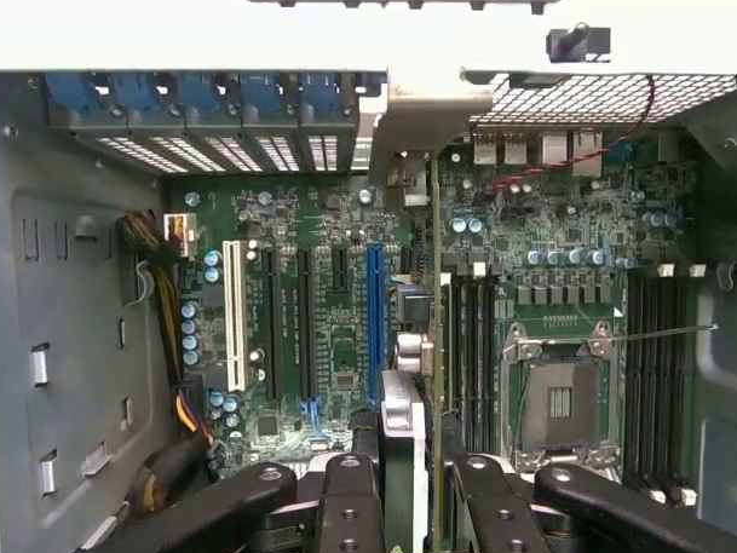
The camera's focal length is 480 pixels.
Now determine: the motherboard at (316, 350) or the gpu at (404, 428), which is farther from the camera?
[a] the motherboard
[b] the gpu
a

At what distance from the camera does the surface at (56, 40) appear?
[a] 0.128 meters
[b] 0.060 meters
a

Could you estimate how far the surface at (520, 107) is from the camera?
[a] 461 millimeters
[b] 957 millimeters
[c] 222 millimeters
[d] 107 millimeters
c

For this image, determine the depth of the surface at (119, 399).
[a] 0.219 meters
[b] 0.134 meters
a

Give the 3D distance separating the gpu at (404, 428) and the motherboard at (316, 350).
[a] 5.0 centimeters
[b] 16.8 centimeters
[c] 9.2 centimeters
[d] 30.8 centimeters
b

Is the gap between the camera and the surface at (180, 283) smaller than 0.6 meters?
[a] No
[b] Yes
b

